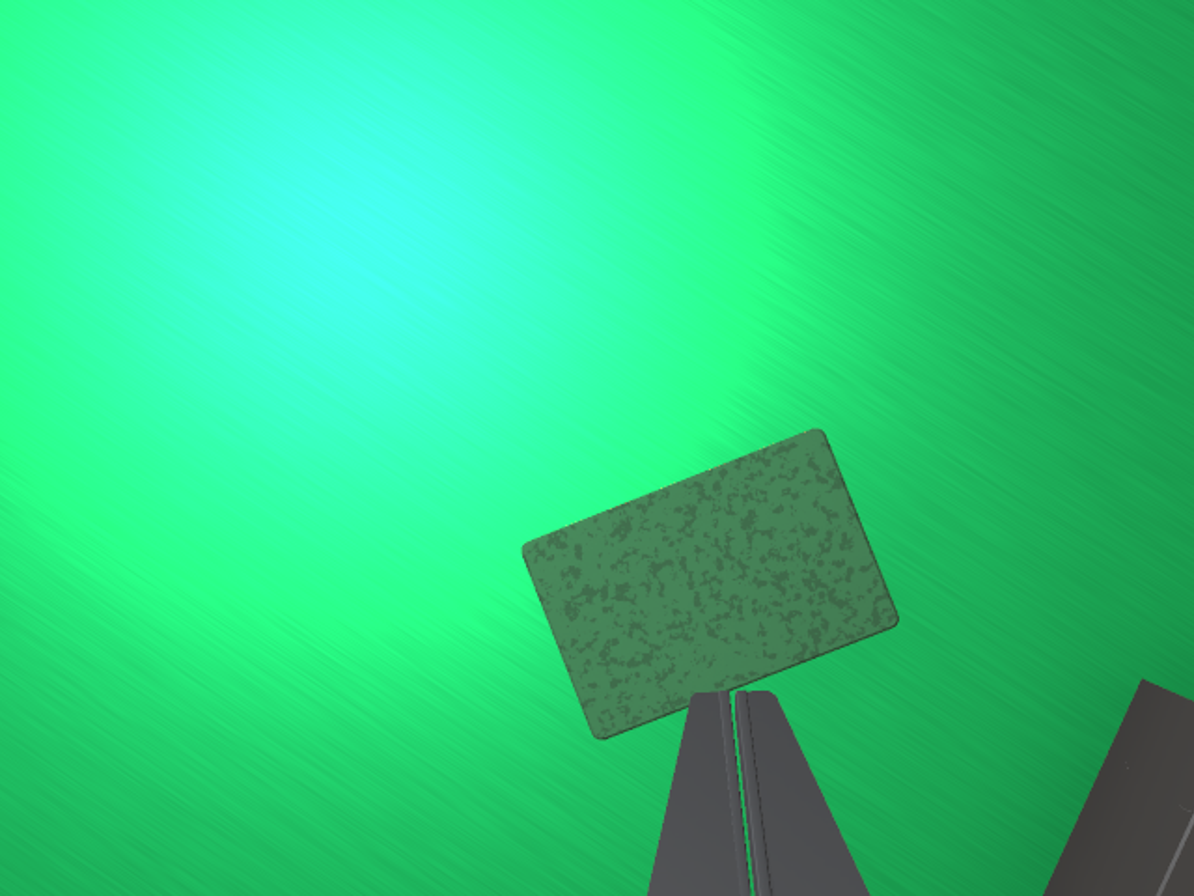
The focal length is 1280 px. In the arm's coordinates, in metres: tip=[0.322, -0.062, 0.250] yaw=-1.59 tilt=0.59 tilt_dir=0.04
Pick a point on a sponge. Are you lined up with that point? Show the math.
Sponge: pixel (709, 583)
Where the gripper would land: (701, 556)
Error right in the picture ≈ 0.003 m
Error up in the picture ≈ -0.009 m
Picture right, in the arm's axes = (cos(yaw), sin(yaw)) = (cos(-1.59), sin(-1.59)) = (-0.019, -1.000)
Picture up, in the arm's axes = (-sin(yaw), cos(yaw)) = (1.000, -0.019)
Move = error right × picture right + error up × picture up = 0.003 × (-0.019, -1.000) + (-0.009) × (1.000, -0.019) = (-0.009, -0.003) m
Goal = tip + move = (0.322, -0.062) + (-0.009, -0.003) = (0.313, -0.065) m
Distance to move = √((-0.009)² + (-0.003)²) = 0.009 m
Lined up (within 0.02 m)? 0.009 < 0.02, so yes
